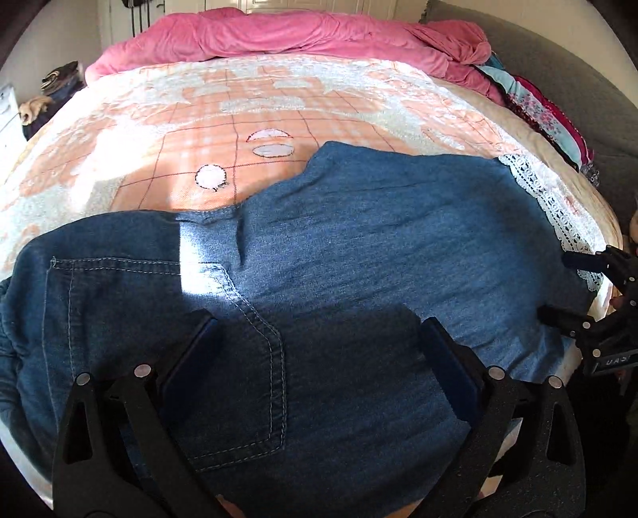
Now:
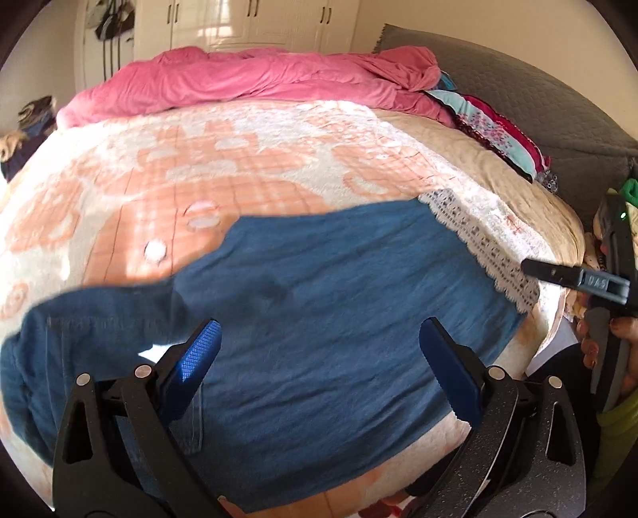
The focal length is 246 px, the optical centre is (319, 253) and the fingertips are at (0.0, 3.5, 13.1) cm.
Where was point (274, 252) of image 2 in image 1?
[373, 184]
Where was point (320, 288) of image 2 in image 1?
[432, 229]
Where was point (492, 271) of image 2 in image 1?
[566, 246]
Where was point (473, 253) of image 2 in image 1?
[551, 224]
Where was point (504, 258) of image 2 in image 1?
[576, 235]
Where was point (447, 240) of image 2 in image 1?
[529, 205]
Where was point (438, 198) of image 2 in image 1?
[516, 162]
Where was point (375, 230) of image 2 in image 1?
[470, 180]
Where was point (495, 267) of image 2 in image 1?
[568, 243]
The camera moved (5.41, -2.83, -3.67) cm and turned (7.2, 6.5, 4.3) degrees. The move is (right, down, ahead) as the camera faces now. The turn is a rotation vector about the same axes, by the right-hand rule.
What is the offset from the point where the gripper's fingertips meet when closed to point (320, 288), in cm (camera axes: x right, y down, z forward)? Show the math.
Match in image 1: (432, 229)
Lens distortion: too large to triangulate
Depth ≈ 19.1 cm
Right of the camera = (x − centre x) × depth ÷ focal length = (320 − 319) × 19.1 ÷ 246 = 0.1 cm
Down from the camera = (y − centre y) × depth ÷ focal length = (288 − 253) × 19.1 ÷ 246 = 2.7 cm
From the fingertips = (right, down, depth) − fingertips = (0.1, 2.7, 19.1) − (0.0, 3.5, 13.1) = (0.1, -0.8, 6.0) cm
Is that point where the fingertips would close? no
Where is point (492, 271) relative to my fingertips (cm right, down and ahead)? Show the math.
Match in image 1: (566, 246)
Lens distortion: too large to triangulate
Depth ≈ 23.0 cm
Right of the camera ≈ 19.8 cm
Down from the camera ≈ 2.1 cm
From the fingertips = (right, down, depth) − fingertips = (19.8, 2.1, 23.0) − (0.0, 3.5, 13.1) = (19.8, -1.4, 9.9) cm
Is that point where the fingertips would close? no
